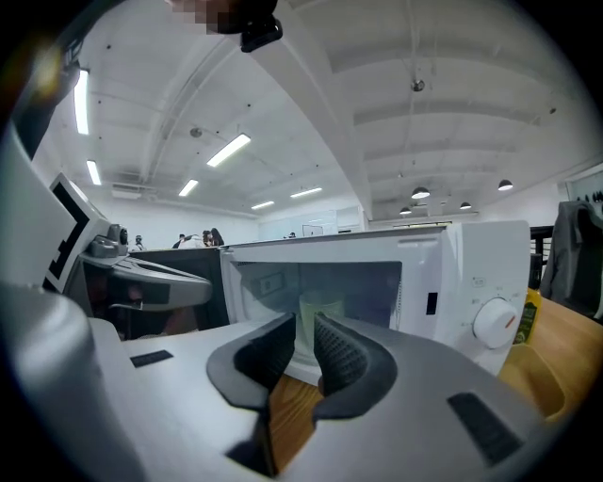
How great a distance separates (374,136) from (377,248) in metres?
4.578

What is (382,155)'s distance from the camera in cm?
395.3

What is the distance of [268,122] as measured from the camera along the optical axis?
8.738 ft

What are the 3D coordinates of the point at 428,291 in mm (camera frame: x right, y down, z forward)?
(120, 48, 107)

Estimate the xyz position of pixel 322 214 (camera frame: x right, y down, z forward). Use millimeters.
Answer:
(918, -1276, 6645)

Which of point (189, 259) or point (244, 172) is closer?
point (189, 259)

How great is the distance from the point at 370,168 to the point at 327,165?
1657mm

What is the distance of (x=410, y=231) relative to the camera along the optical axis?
11.6 cm

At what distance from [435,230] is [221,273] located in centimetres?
33.1

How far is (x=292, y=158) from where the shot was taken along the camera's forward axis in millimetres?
4264

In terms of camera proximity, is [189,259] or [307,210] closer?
[189,259]

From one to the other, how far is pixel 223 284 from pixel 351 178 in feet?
9.763

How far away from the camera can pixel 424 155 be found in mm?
3466

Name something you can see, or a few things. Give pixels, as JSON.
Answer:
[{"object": "pale cup", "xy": [324, 302]}]

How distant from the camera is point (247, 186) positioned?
19.466ft

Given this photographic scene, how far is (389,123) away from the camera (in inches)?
103.35

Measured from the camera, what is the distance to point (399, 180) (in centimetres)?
532.1
